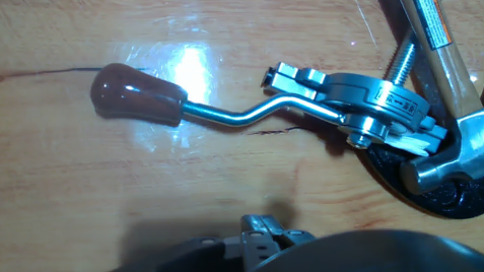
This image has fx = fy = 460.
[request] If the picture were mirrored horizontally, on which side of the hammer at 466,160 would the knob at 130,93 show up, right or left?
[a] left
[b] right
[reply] b
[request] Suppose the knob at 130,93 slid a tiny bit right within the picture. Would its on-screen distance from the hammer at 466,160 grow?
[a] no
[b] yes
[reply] a
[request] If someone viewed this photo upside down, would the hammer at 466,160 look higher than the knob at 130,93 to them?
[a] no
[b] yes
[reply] b
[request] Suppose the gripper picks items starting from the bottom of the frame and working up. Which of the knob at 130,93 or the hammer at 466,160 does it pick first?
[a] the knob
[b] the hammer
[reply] b
